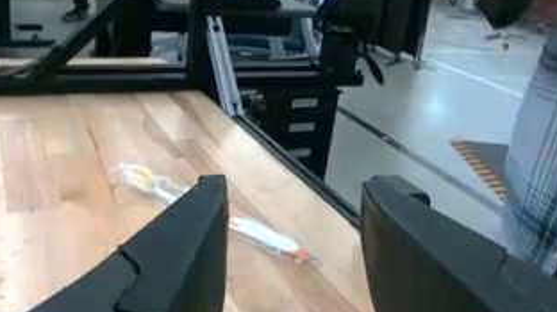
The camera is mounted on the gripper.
(1) What depth would a depth sensor at the camera report for point (150, 179), in mm?
Solution: 415 mm
(2) 200 mm — is point (340, 257) closer than that to the camera? Answer yes or no.
Solution: no
(3) How far does point (31, 156) lie from the point of view of this shot, in mm?
Solution: 422 mm
(4) How far is point (281, 193) from me, looking through this camera, in mm?
Solution: 417 mm
(5) Need depth of point (66, 63) from the camera. Use mm.
Solution: 575 mm
(6) How far back from the lens is point (88, 90), in mm?
Solution: 546 mm
